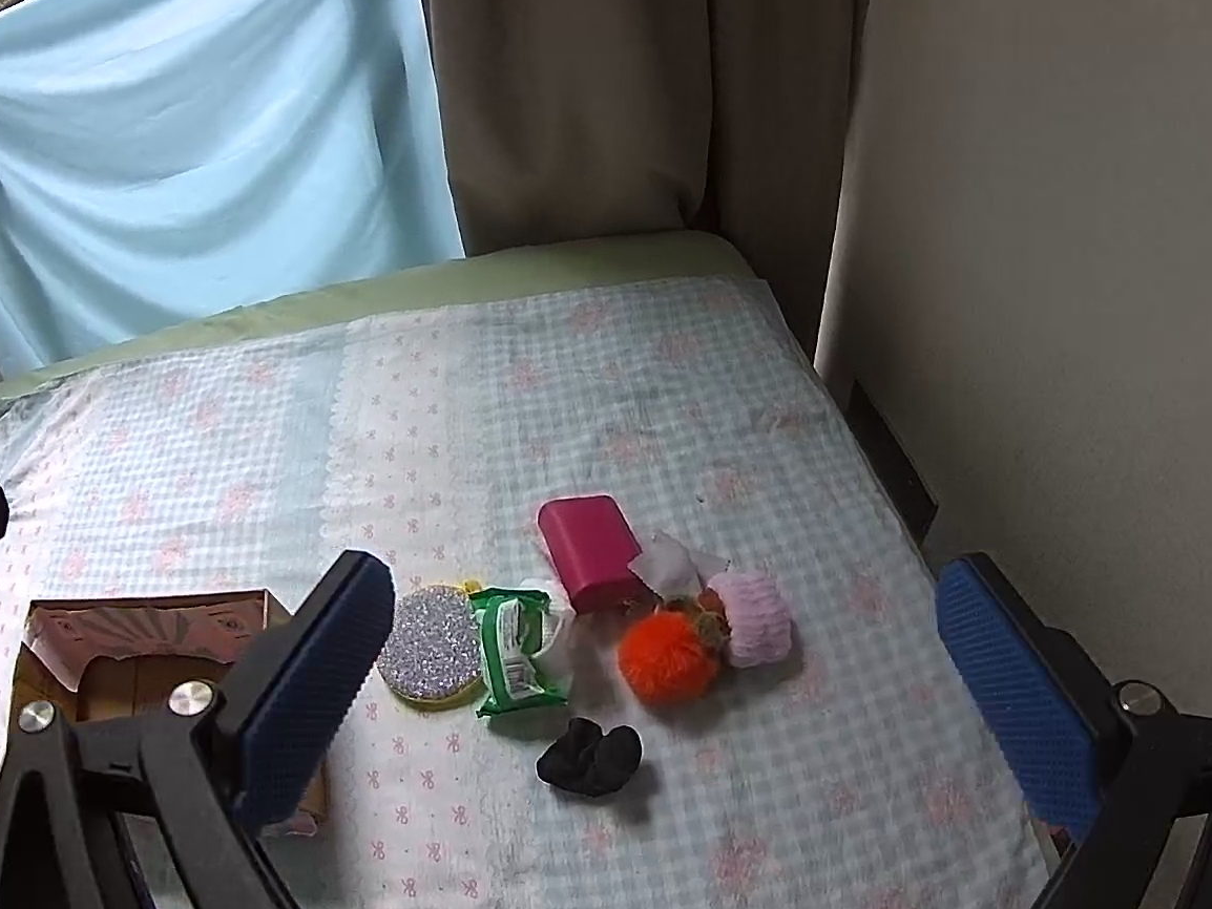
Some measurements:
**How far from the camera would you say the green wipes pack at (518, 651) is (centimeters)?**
43.8 centimeters

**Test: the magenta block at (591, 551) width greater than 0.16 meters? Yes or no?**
No

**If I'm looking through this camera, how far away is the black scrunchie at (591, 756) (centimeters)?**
39.7 centimeters

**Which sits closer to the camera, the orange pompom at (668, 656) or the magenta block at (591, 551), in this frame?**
The orange pompom

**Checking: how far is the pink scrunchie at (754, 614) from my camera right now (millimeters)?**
466 millimeters

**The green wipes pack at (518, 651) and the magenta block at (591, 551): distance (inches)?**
4.2 inches

